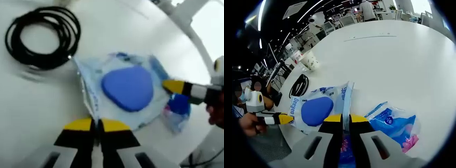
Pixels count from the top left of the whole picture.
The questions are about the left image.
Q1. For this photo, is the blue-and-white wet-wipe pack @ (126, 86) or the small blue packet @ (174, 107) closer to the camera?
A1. The blue-and-white wet-wipe pack.

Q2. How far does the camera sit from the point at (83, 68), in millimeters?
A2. 149mm.

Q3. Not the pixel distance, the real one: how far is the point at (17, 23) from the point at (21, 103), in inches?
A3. 4.3in.

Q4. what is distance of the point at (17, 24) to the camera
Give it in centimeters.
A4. 10.2cm.

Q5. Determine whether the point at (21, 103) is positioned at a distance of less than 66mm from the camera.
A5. No.

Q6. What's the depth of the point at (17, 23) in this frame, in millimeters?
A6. 102mm.

